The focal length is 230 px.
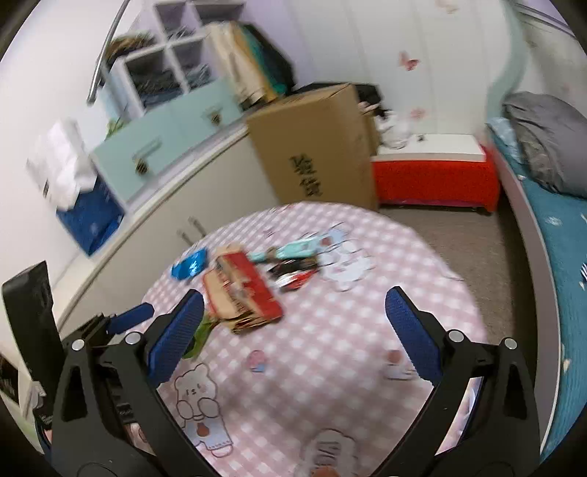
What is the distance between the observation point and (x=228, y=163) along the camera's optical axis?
0.925 meters

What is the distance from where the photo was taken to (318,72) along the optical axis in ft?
4.077

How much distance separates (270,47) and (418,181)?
3.849ft

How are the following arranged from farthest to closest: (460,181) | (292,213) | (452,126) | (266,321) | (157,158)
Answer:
(452,126)
(460,181)
(157,158)
(292,213)
(266,321)

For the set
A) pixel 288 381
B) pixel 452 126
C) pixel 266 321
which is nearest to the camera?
pixel 288 381

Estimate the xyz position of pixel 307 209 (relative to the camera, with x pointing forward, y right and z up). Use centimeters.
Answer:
(43.8, 2.5, 3.2)

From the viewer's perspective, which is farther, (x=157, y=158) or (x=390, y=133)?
(x=390, y=133)

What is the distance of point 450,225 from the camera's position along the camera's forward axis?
109.9cm

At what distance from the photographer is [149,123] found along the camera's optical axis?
67.5 centimetres

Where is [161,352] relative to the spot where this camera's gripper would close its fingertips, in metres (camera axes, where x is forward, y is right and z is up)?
(-0.066, -0.050, -0.010)

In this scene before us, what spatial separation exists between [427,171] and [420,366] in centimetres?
124.8

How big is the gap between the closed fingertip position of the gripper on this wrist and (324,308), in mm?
156

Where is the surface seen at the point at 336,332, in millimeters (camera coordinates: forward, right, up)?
(236, 47, -121)

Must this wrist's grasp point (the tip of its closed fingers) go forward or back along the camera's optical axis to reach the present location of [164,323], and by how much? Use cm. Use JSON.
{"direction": "back", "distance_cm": 5.4}

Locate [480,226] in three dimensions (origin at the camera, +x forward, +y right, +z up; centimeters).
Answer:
(99.7, 108.8, -0.2)

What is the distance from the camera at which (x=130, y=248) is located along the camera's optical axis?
0.592 meters

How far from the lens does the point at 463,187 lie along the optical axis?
997mm

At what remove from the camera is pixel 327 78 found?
1254 mm

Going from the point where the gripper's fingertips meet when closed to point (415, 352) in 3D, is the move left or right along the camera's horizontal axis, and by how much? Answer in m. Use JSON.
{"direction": "right", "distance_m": 0.050}

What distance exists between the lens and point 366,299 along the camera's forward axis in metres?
0.255

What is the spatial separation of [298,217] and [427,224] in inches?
42.37

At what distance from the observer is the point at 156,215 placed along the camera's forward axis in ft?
2.212

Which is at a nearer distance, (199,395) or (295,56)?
(199,395)

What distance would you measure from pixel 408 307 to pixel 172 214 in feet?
2.653

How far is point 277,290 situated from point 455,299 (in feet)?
0.782

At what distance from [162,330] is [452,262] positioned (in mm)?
1219

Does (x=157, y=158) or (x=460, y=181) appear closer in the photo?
(x=157, y=158)
